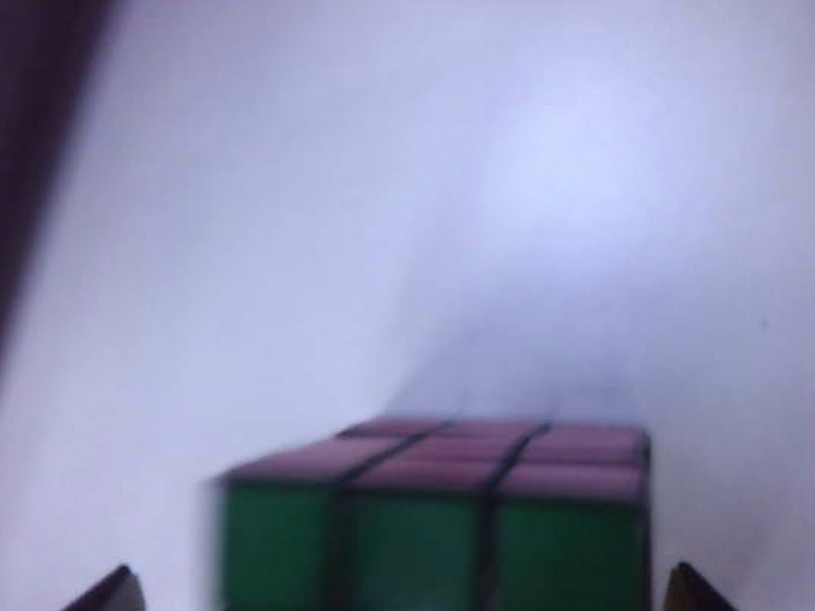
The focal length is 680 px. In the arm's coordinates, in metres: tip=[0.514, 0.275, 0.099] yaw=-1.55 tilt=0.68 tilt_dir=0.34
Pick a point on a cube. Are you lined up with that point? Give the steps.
Cube: at (432, 545)
Spot straight below the gripper: (404, 575)
Offset right in the picture ≈ 0.008 m
Offset up in the picture ≈ 0.008 m
Picture right, in the arm's axes = (cos(yaw), sin(yaw)) = (cos(-1.55), sin(-1.55)) = (0.021, -1.000)
Picture up, in the arm's axes = (-sin(yaw), cos(yaw)) = (1.000, 0.021)
Move = offset right * picture right + offset up * picture up = 0.008 * (0.021, -1.000) + 0.008 * (1.000, 0.021) = (0.008, -0.008) m
Goal = tip + move = (0.514, 0.275) + (0.008, -0.008) = (0.522, 0.267) m
Distance to move = sqrt(0.008^2 + (-0.008)^2) = 0.011 m
Lined up (within 0.02 m)? 0.011 < 0.02, so yes
